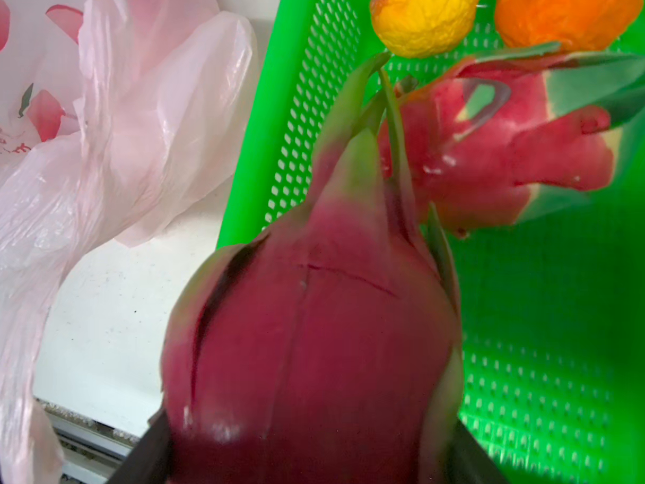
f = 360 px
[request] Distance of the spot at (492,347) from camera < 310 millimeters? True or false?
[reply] True
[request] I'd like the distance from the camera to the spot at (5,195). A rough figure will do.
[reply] Close to 171 millimeters.
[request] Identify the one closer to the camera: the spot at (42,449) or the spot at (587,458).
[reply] That would be the spot at (42,449).
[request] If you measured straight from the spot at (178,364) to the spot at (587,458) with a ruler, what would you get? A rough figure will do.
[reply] Around 251 millimeters, point to point.
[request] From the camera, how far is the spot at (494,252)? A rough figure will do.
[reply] Close to 243 millimeters.
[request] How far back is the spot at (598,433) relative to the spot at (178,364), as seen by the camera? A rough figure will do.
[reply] by 148 millimeters
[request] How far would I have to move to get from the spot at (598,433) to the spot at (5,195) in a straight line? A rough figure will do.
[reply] About 345 millimeters, straight-line.
